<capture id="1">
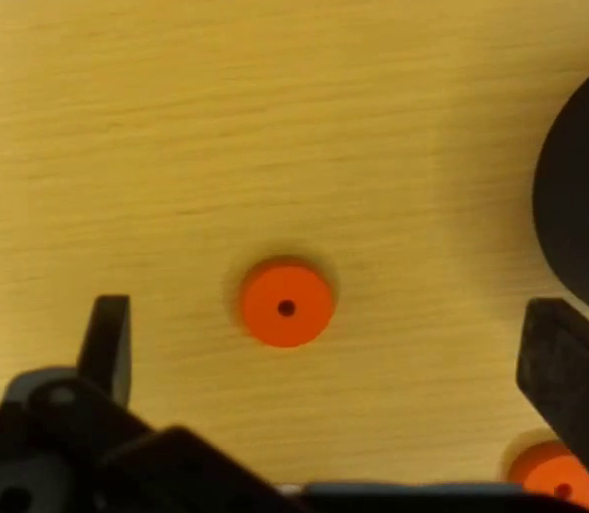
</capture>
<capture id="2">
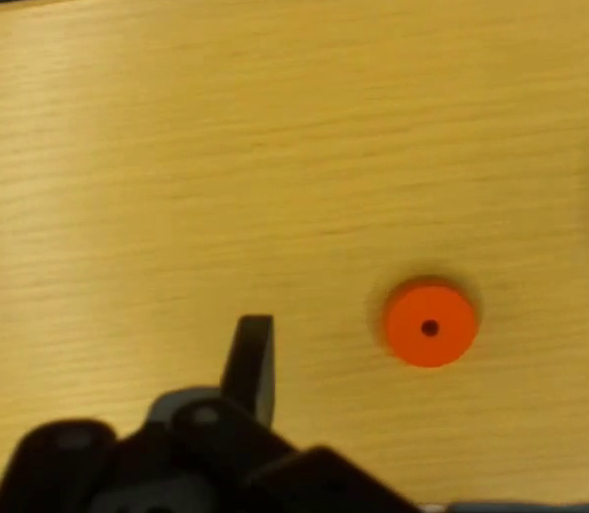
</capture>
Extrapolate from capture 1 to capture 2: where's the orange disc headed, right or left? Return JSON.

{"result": "right"}

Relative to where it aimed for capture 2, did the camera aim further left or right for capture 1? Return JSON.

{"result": "right"}

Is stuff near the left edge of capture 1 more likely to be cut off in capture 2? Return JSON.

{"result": "no"}

